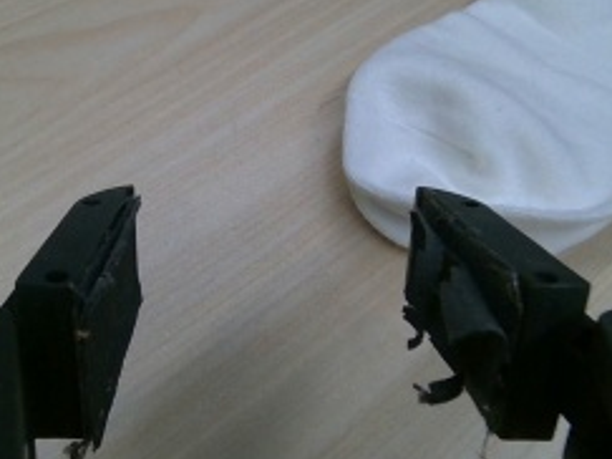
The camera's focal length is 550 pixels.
The straight-line distance between the surface at (167, 324) and the surface at (295, 39) is 11 cm.
When the surface at (295, 39) and the surface at (167, 324) are compared by camera distance, the farther is the surface at (295, 39).
The surface at (462, 29) has a depth from the camera of 19 cm.
